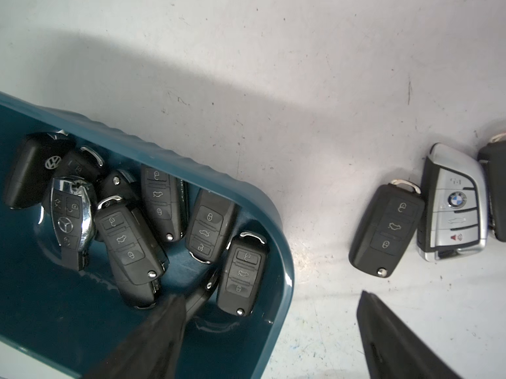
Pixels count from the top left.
The approach depth from the fingertips to the black flip-style car key at 215,211 is about 7.4 centimeters.
The sideways correction needed to align the end effector with the black flip-style car key at 215,211 is 4.2 centimeters to the left.
